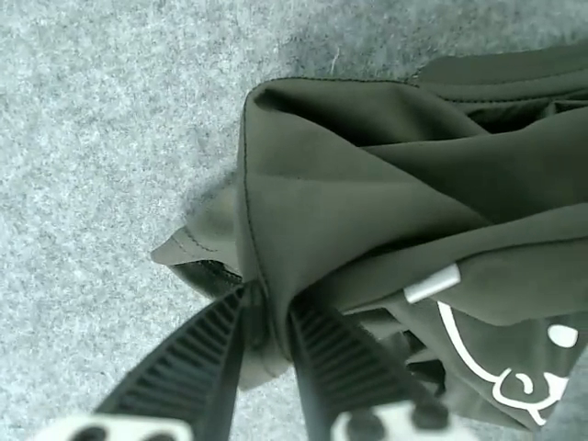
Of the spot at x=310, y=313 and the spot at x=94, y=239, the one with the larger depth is the spot at x=94, y=239.
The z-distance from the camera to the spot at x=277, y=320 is 5 inches.
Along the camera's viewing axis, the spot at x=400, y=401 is 3 inches out.
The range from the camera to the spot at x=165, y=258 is 8 inches.
